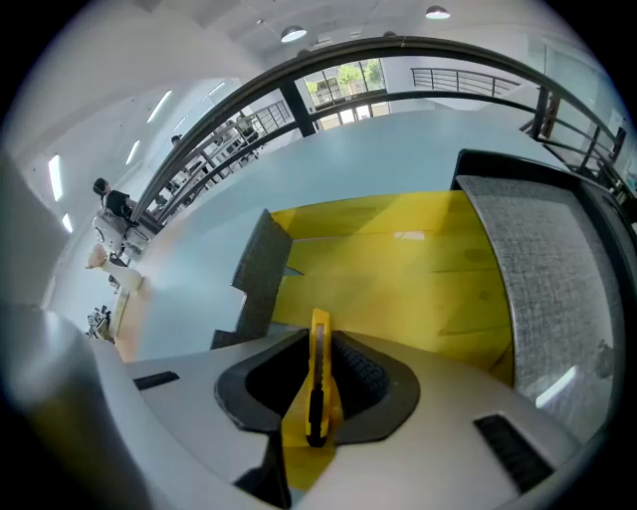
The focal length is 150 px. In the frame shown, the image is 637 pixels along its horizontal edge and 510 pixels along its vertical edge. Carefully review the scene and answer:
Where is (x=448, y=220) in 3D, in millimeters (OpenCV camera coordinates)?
(108, -30, 102)

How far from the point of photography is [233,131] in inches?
85.54

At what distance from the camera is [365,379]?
6.5cm

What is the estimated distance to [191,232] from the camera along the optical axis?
1.211 ft

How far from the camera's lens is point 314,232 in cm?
15.3

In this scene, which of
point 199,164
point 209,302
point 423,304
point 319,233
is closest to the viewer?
point 423,304

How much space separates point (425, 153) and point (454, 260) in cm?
19.6

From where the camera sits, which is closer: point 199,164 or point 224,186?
point 224,186

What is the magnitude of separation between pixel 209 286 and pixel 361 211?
242 millimetres

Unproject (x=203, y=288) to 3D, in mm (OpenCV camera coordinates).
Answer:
(-191, 53, 210)

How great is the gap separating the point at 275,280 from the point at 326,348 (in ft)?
0.260

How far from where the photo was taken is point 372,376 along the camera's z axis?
0.060 m

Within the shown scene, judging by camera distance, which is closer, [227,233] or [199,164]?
[227,233]

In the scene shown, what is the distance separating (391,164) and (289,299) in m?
0.232

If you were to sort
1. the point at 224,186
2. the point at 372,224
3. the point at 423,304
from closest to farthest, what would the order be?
the point at 423,304, the point at 372,224, the point at 224,186

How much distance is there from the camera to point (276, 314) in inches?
5.32

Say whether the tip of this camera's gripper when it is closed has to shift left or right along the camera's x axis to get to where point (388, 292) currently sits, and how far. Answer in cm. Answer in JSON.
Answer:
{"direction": "right", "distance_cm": 6.1}

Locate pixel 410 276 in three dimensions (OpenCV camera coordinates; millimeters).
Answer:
(72, 16, 108)

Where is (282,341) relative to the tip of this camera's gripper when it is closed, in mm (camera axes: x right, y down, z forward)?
(-17, 1, -19)

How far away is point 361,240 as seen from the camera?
138mm

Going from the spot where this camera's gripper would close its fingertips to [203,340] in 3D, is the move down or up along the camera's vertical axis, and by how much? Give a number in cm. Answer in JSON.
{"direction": "down", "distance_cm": 6.1}

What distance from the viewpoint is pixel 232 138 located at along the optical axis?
2134mm

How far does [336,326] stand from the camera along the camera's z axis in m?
0.110

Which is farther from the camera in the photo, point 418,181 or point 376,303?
point 418,181

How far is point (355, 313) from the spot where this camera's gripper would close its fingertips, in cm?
3.7

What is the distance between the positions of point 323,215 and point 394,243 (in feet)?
0.223

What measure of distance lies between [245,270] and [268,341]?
61mm
